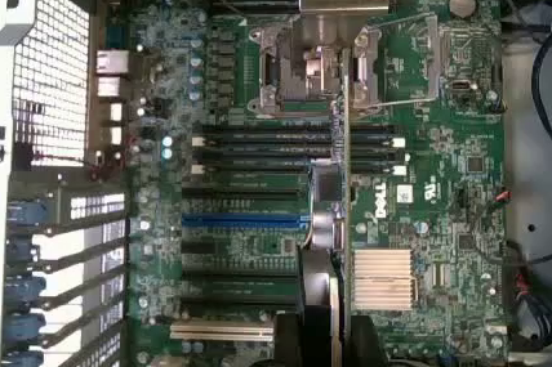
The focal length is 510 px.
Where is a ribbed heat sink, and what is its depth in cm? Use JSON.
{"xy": [387, 282], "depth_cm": 36.8}
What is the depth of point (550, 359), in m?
0.361
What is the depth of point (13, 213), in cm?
26.4
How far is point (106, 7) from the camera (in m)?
0.392
